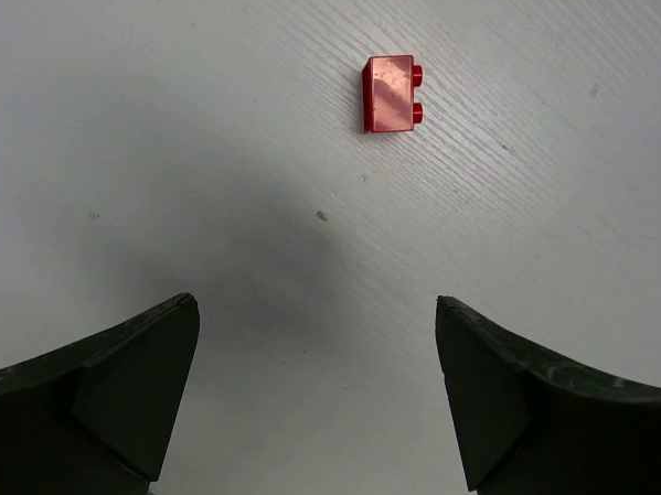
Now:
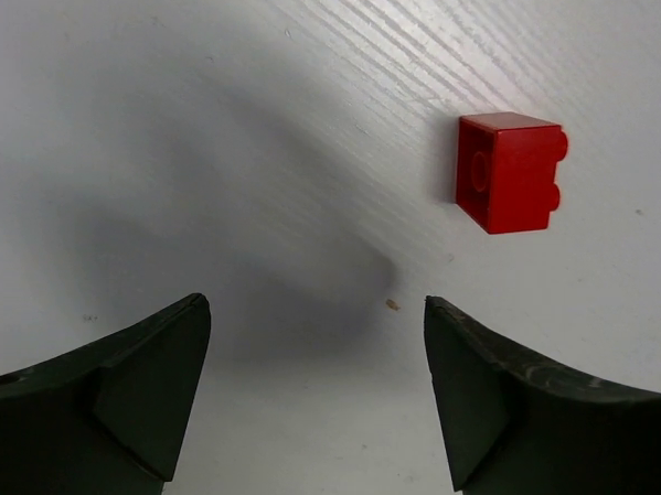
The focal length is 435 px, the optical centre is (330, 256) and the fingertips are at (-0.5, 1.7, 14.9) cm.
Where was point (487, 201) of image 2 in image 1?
[371, 111]
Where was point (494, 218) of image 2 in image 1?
[376, 121]
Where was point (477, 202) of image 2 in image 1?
[370, 119]
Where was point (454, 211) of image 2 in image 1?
[364, 140]
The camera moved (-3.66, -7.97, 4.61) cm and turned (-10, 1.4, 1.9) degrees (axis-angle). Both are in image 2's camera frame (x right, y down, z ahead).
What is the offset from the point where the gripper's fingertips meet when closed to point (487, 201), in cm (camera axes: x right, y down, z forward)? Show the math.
Match in image 1: (371, 111)
Lens distortion: small
With the camera's turn undone = (371, 111) rotated by (10, -1.4, -1.9) degrees = (357, 20)
Disparity in y = 20 - 201 = -181 px
Pixels from centre = 20 - 256 = -236 px
Depth = (focal length · move down - pixels from centre · move ahead) / disparity = (435 · (-7.97) - (-236) · 4.61) / (-181) = (-3466.95 - (-1087.96)) / (-181) = -2378.99 / (-181) = 13.1 cm
Right of the camera = (x - centre x) · depth / focal length = (487 - 330) · 13.1 / 435 = 4.7 cm
Down from the camera = (y - centre y) · depth / focal length = (201 - 256) · 13.1 / 435 = -1.7 cm
Offset = (right, down, depth) - fingertips = (4.7, -1.7, 13.1) - (-0.5, 1.7, 14.9) = (5.2, -3.4, -1.8) cm
Would closing now pinch that exact spot? no
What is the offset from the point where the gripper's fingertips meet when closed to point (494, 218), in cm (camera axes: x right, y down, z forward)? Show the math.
Match in image 1: (376, 121)
Lens distortion: small
With the camera's turn undone = (376, 121) rotated by (10, -1.4, -1.9) degrees = (362, 31)
Disparity in y = 31 - 218 = -187 px
Pixels from centre = 31 - 256 = -225 px
Depth = (focal length · move down - pixels from centre · move ahead) / disparity = (435 · (-7.97) - (-225) · 4.61) / (-187) = (-3466.95 - (-1037.25)) / (-187) = -2429.7 / (-187) = 13.0 cm
Right of the camera = (x - centre x) · depth / focal length = (494 - 330) · 13.0 / 435 = 4.9 cm
Down from the camera = (y - centre y) · depth / focal length = (218 - 256) · 13.0 / 435 = -1.1 cm
Offset = (right, down, depth) - fingertips = (4.9, -1.1, 13.0) - (-0.5, 1.7, 14.9) = (5.4, -2.8, -1.9) cm
Would closing now pinch that exact spot? no
